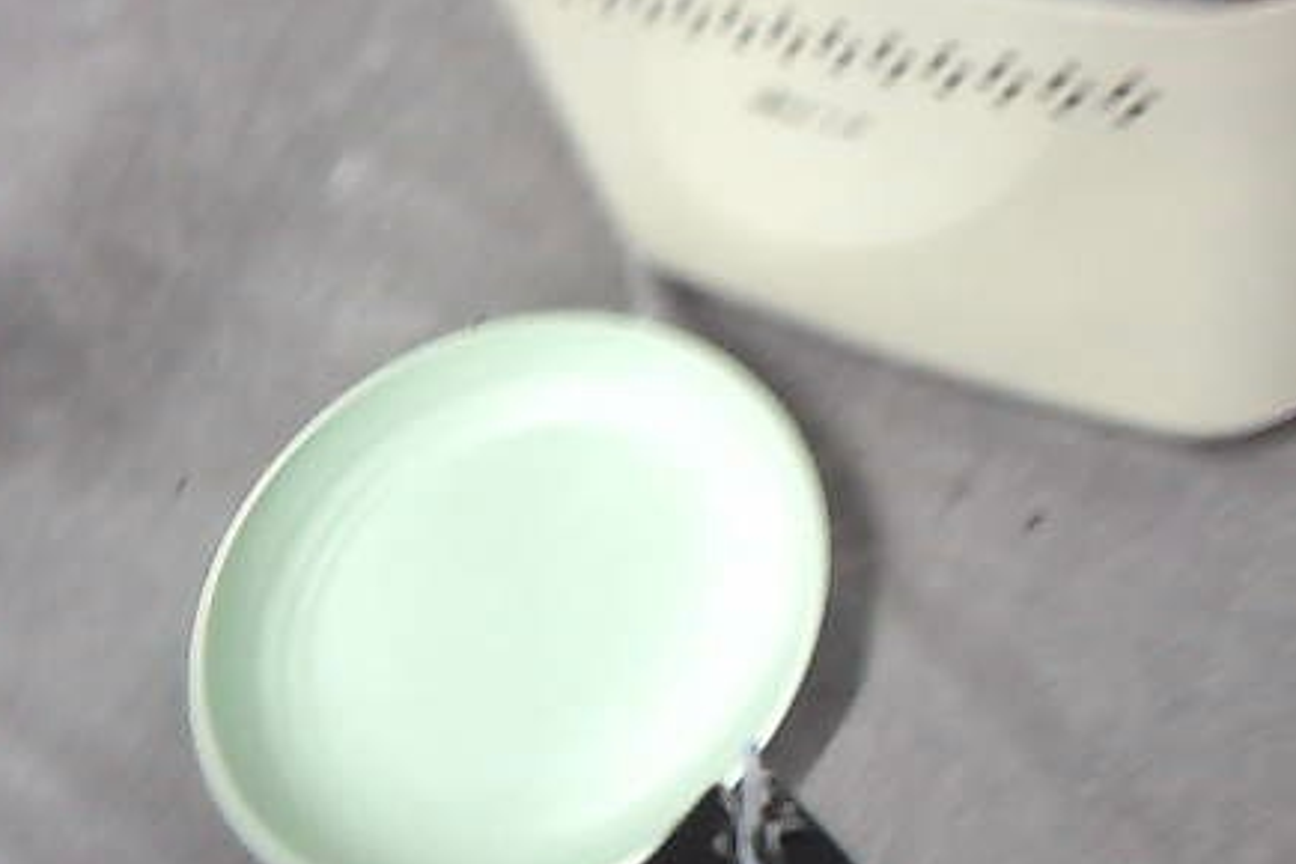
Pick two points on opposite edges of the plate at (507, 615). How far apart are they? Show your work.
Real span ≈ 19.9 cm
Opposite edges: (261, 860), (748, 373)
Span in the image = sqrt((748 - 261)^2 + (860 - 373)^2) = 689 px
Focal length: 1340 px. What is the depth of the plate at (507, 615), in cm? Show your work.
Depth = focal length * real span / span in the image = 1340 * 19.9 / 689 = 38.7 cm
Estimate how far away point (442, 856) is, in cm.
38.0
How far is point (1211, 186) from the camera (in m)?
0.293
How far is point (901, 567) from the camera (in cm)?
40.1
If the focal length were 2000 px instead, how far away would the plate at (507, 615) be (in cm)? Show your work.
Depth = focal length * real span / span in the image = 2000 * 19.9 / 689 = 57.8 cm
